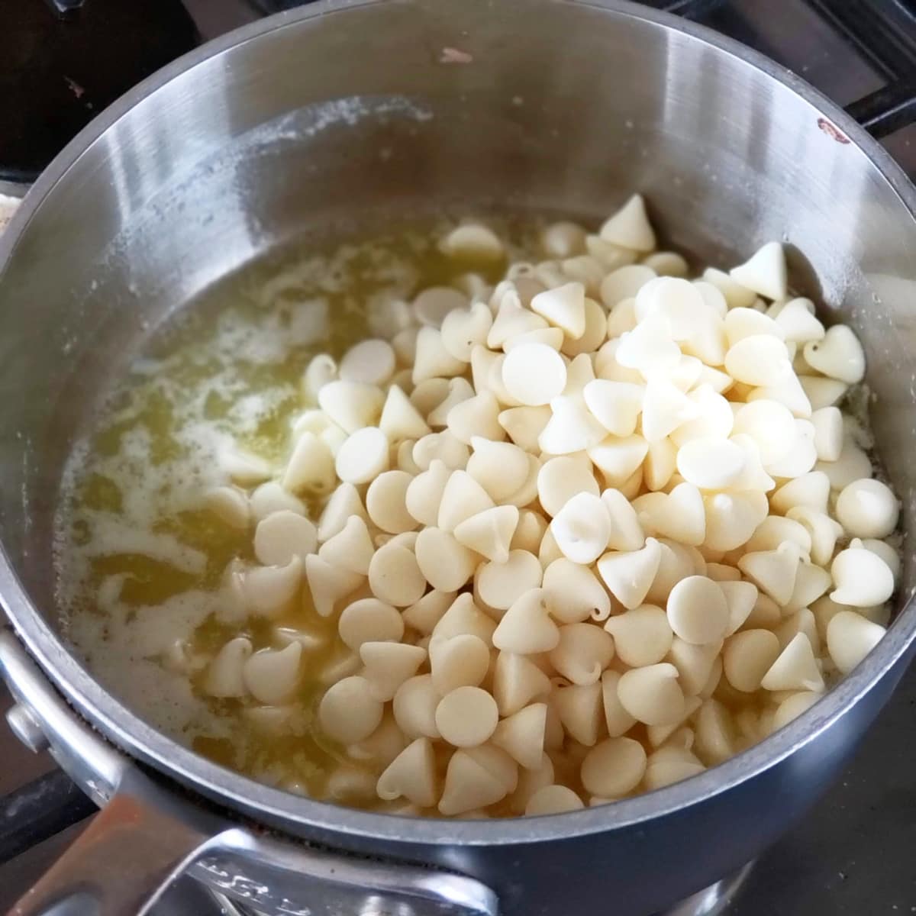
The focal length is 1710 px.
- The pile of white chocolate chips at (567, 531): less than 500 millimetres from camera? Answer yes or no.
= yes
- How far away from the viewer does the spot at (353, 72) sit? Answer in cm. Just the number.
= 33.9
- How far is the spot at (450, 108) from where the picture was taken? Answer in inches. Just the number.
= 13.8
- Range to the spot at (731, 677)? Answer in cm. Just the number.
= 28.9
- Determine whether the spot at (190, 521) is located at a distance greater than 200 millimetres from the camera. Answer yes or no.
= yes
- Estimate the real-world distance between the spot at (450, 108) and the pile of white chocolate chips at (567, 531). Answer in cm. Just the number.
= 10.6
